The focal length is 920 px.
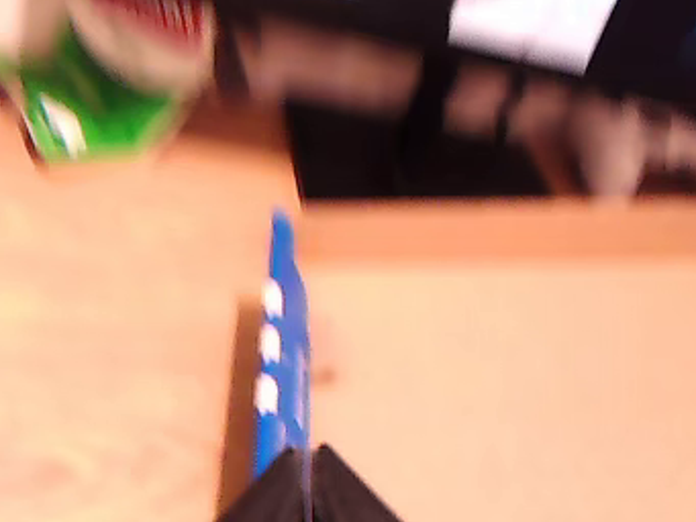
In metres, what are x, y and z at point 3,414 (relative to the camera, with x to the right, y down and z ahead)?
(-0.137, 0.062, 0.359)

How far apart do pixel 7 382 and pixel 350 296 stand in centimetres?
15.8

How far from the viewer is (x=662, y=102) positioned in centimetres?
54.3

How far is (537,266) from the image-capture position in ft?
1.501

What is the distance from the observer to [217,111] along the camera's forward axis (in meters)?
0.607

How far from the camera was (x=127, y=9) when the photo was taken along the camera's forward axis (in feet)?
1.781

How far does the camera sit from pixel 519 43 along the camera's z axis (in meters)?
0.508

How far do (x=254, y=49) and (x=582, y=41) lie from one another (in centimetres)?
22.5

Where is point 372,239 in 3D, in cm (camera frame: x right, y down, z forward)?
(1.2, -1.0, 44.6)

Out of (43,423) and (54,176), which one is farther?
(54,176)

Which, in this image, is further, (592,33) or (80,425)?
(592,33)

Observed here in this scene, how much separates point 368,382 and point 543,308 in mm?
96

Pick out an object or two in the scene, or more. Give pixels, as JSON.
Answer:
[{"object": "lid", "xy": [282, 363]}]

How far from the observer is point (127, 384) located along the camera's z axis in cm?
39.4

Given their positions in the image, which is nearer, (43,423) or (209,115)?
(43,423)

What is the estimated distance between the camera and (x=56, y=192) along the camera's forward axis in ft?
1.583

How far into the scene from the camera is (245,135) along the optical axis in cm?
59.5

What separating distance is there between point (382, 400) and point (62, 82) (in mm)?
296
